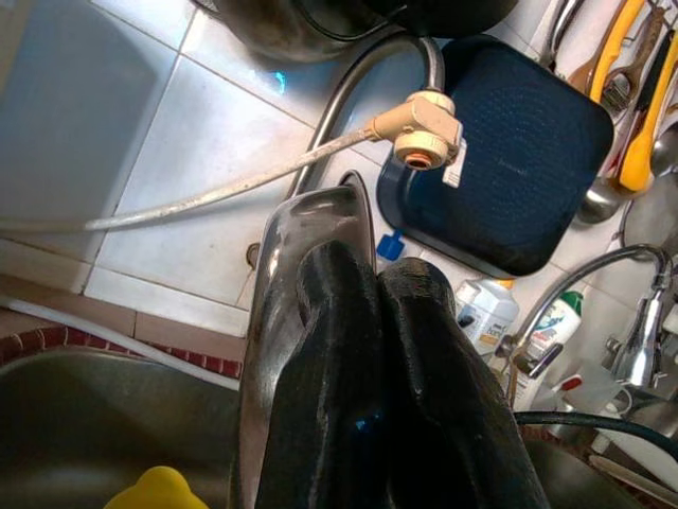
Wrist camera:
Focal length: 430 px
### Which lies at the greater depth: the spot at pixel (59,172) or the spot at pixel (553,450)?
the spot at pixel (553,450)

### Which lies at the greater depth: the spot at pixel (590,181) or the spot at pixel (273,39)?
the spot at pixel (590,181)

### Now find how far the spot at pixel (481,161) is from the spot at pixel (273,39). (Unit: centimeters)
27.9 centimeters

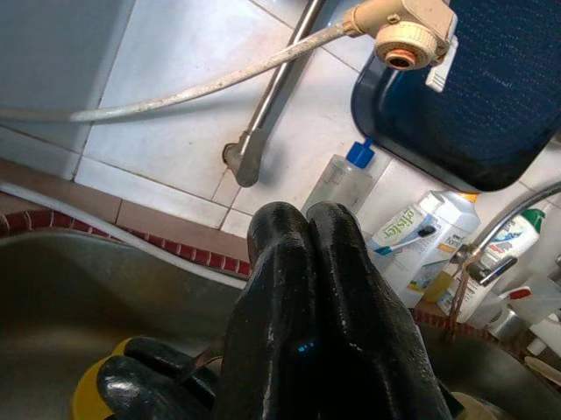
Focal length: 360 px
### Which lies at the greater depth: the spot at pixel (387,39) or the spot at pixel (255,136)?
the spot at pixel (255,136)

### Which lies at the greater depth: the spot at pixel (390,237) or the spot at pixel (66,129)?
the spot at pixel (390,237)

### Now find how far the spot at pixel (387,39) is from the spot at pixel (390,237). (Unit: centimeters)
35.0 centimeters

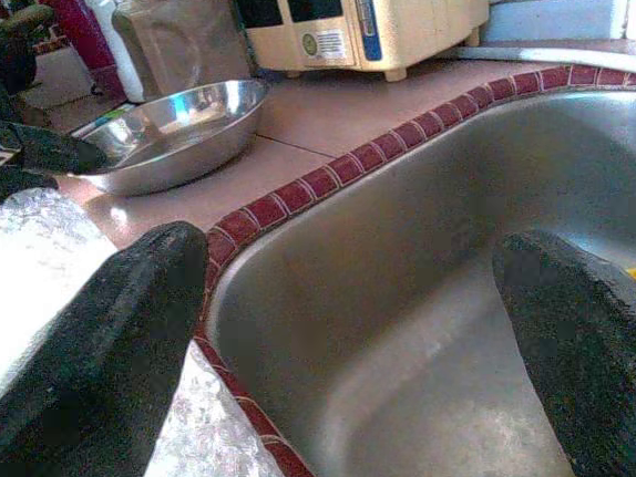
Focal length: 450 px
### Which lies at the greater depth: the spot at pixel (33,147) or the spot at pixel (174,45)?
the spot at pixel (174,45)

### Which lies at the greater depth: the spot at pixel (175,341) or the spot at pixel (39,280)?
the spot at pixel (39,280)

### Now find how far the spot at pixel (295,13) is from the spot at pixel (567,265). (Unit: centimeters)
38.5 centimeters

